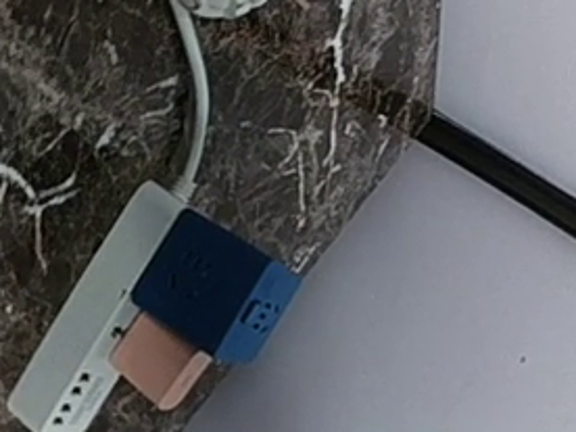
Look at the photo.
- What's the length of the vector from the small strip at (84, 368) to the blue adapter at (216, 284)?
[A] 26 mm
[B] 60 mm
[C] 92 mm
[D] 39 mm
- C
- What's the length of the vector from the spot at (539, 324) to the pink adapter at (153, 364)?
[A] 502 mm
[B] 904 mm
- A
- What's the length of the vector from the spot at (435, 36) to the spot at (228, 101)?
[A] 167 mm
[B] 312 mm
- B
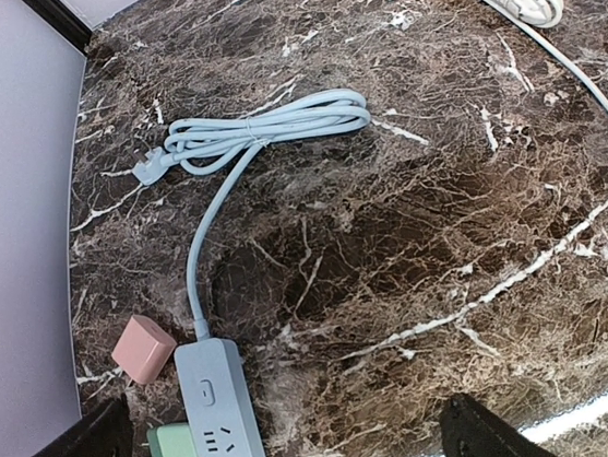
- What's the length of the vector from the green plug at (174, 448) to the pink cube plug at (144, 348)?
[A] 82 mm
[B] 137 mm
- A
- What's the length of the vector from the spot at (412, 360) to the spot at (476, 82)?
[A] 230 mm
[B] 154 mm
- A
- What's the length of the vector from the spot at (537, 13) to the light blue power strip at (224, 413)?
[A] 812 mm
[B] 416 mm
[C] 1585 mm
[D] 213 mm
- B
